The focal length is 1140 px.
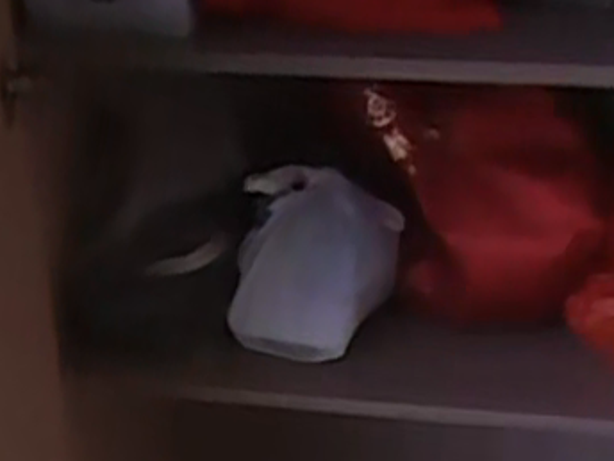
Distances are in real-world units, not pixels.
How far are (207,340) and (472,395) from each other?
0.912 feet

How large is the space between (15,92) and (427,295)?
0.480 metres

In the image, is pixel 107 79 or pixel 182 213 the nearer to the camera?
pixel 107 79

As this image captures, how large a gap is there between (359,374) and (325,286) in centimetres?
9.7

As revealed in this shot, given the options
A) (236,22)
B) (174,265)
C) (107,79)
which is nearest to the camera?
(236,22)

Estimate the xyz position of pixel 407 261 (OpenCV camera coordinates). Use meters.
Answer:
(0.107, 0.033, 1.213)

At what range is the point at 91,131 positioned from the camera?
116.8 cm

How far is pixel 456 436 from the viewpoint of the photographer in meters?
1.149

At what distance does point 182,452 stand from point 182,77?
0.413 metres

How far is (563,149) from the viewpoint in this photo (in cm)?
122.5

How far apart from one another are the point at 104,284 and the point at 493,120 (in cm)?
43.0

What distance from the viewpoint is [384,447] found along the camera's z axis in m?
1.172

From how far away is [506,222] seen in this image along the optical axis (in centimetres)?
112.9

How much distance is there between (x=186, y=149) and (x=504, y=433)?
42.2 centimetres

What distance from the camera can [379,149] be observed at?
1.140 m

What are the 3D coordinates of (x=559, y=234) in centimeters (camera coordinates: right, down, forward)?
(24.9, 0.4, 112.6)

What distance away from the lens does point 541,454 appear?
1.150 m

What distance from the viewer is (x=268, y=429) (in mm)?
1164

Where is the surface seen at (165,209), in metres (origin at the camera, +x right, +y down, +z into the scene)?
(-0.149, -0.021, 1.204)

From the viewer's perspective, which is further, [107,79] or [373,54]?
[107,79]

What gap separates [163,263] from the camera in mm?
1210

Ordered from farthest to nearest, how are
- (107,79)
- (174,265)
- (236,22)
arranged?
(174,265) > (107,79) > (236,22)
